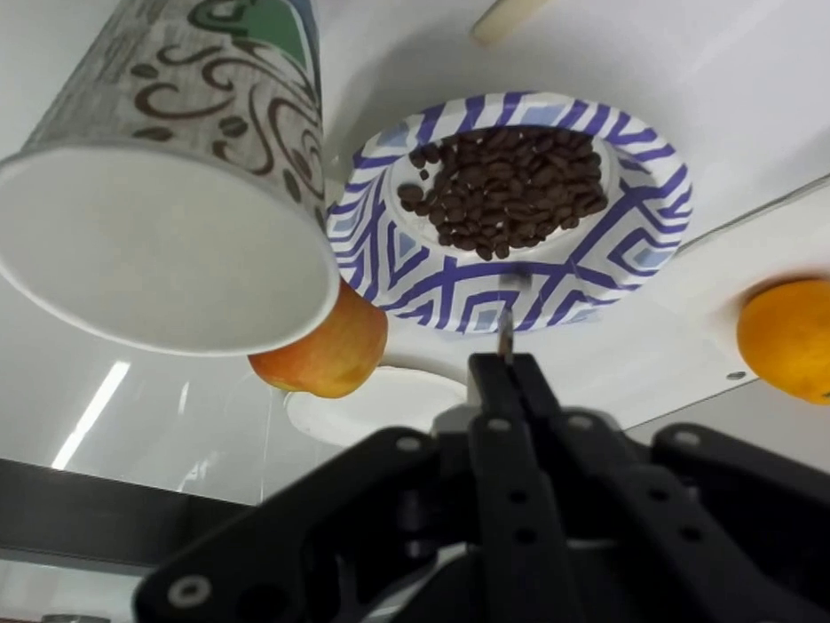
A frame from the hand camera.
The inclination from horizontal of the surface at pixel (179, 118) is 83 degrees.
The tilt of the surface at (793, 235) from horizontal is 3 degrees.
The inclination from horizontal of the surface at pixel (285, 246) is 28 degrees.
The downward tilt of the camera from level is 32 degrees.
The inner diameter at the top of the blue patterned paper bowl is 13 centimeters.
